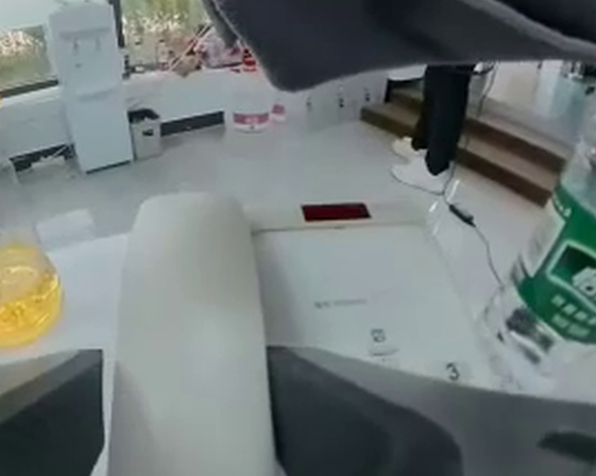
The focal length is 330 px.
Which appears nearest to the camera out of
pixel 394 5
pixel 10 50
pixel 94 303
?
pixel 394 5

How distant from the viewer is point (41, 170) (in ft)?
4.992

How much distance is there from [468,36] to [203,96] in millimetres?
2182

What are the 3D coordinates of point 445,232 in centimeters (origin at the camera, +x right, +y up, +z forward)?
(64.5, 1.4, 150.3)

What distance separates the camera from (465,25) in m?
0.113

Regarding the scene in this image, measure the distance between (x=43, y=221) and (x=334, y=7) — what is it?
1613 mm

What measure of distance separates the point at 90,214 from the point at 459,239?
1.628m

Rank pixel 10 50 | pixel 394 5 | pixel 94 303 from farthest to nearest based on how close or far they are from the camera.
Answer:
pixel 10 50 > pixel 94 303 > pixel 394 5

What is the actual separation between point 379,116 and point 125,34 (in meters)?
1.806

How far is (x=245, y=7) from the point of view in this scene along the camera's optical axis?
0.100 meters

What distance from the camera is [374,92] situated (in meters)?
2.379

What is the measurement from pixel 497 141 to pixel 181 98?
2031 mm

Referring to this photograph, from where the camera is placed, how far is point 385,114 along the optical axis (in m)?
2.300

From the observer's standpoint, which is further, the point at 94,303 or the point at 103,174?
the point at 103,174

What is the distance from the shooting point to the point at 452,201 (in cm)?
169.2

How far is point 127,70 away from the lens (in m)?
1.736

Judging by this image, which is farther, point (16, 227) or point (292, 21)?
point (16, 227)

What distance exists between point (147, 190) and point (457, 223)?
4.769ft

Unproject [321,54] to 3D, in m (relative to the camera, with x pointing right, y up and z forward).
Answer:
(0.012, 0.069, 0.119)

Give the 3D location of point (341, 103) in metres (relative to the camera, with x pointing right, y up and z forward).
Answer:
(0.324, 0.890, 2.202)

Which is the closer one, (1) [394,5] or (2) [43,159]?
(1) [394,5]

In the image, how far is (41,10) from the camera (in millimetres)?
1259

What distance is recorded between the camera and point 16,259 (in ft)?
0.459
